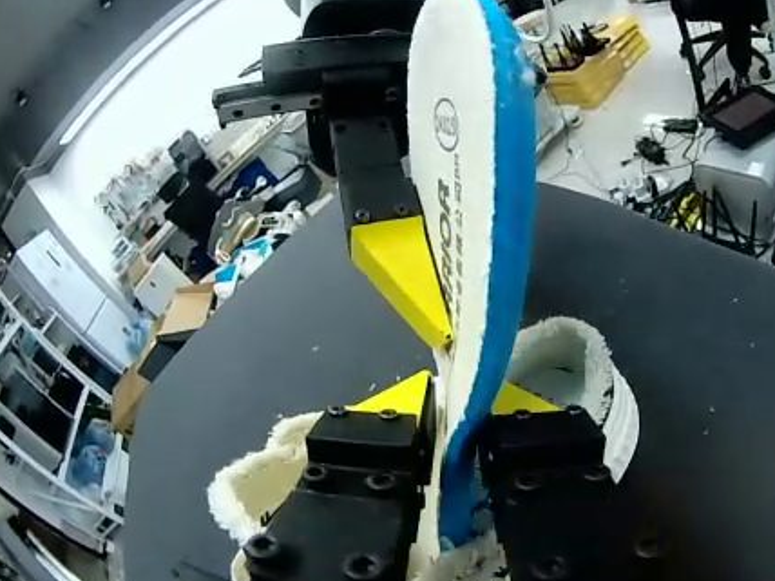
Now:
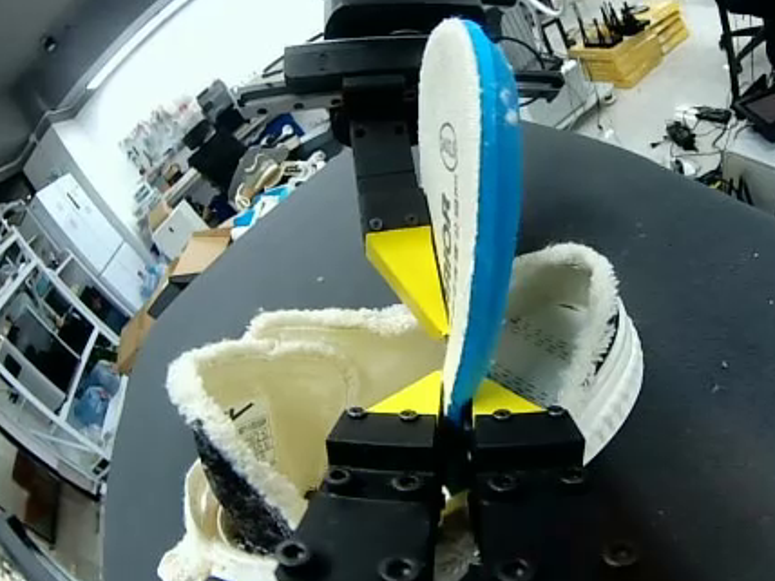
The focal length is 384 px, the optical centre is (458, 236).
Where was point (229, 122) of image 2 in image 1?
[201, 172]
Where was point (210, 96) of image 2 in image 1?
[182, 147]
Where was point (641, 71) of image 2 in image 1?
[606, 89]
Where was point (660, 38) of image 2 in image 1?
[621, 55]
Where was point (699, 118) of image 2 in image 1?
[667, 131]
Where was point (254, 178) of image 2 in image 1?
[232, 232]
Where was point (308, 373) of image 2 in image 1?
hidden
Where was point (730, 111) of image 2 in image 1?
[697, 120]
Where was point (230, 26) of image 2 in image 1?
[196, 74]
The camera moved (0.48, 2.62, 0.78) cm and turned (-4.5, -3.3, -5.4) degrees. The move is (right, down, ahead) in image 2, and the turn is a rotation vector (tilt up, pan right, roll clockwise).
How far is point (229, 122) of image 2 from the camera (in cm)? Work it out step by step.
Match in image 1: (201, 172)
Lens distortion: too large to triangulate
Depth ≈ 355.0 cm
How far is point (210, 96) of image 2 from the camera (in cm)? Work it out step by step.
Match in image 1: (182, 147)
Lens distortion: too large to triangulate
Depth ≈ 343.0 cm
